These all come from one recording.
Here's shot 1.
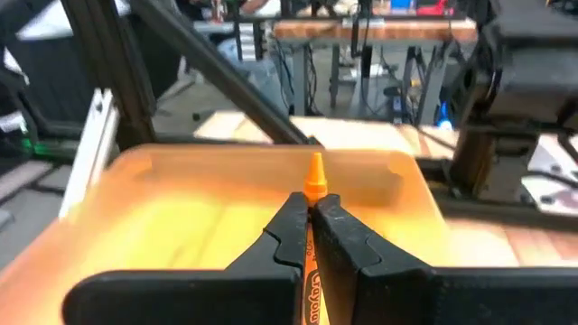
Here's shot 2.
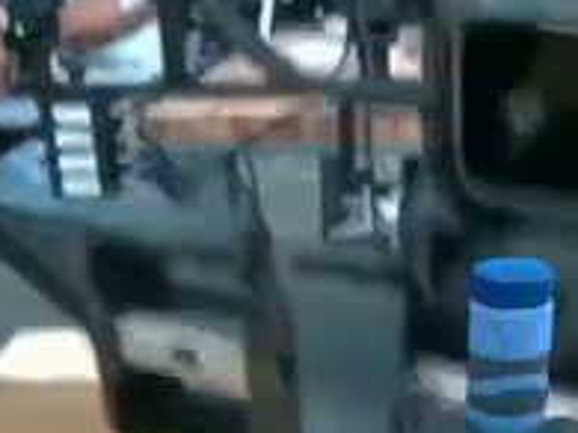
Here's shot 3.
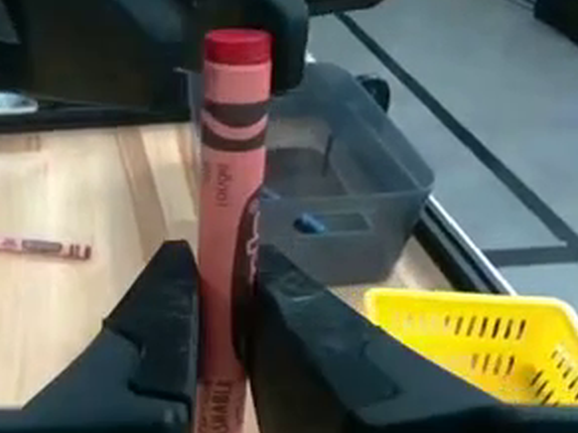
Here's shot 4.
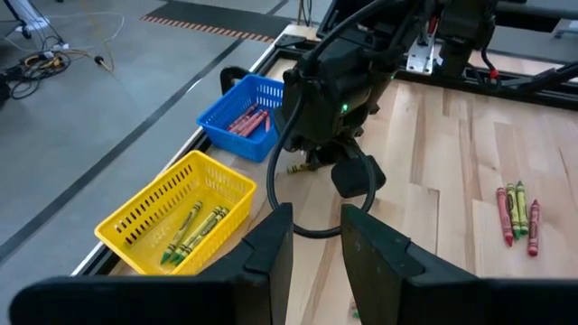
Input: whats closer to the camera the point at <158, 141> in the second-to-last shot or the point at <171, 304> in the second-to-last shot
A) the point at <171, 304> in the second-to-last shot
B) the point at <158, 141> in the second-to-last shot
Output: A) the point at <171, 304> in the second-to-last shot
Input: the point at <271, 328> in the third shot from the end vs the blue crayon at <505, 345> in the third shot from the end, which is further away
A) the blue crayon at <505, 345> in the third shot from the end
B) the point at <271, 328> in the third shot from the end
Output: B) the point at <271, 328> in the third shot from the end
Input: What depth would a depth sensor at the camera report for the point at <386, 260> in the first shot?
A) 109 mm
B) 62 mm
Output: B) 62 mm
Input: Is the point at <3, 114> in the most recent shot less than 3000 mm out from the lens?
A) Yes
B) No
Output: A) Yes
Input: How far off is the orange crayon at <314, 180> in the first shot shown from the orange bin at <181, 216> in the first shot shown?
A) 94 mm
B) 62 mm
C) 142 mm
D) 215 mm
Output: D) 215 mm
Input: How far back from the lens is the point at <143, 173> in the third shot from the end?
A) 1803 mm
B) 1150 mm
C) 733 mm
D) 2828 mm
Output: A) 1803 mm
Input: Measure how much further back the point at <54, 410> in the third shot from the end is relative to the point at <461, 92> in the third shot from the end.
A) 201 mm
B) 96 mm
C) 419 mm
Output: C) 419 mm
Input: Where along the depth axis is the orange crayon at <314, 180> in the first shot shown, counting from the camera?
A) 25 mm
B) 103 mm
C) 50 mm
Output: B) 103 mm
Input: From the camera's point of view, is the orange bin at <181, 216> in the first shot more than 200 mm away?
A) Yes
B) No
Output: A) Yes
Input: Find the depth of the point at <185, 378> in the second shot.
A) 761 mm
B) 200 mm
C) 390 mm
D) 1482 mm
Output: B) 200 mm
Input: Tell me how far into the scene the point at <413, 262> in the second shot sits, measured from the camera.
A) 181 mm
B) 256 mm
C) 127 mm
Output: A) 181 mm
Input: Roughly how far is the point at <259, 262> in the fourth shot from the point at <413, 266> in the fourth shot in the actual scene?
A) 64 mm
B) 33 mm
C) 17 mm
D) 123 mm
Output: B) 33 mm
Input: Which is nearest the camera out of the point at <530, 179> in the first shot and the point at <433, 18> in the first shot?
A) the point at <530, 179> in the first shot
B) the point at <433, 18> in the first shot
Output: A) the point at <530, 179> in the first shot
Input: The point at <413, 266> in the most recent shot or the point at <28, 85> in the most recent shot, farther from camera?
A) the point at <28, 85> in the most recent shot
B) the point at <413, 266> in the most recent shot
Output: A) the point at <28, 85> in the most recent shot
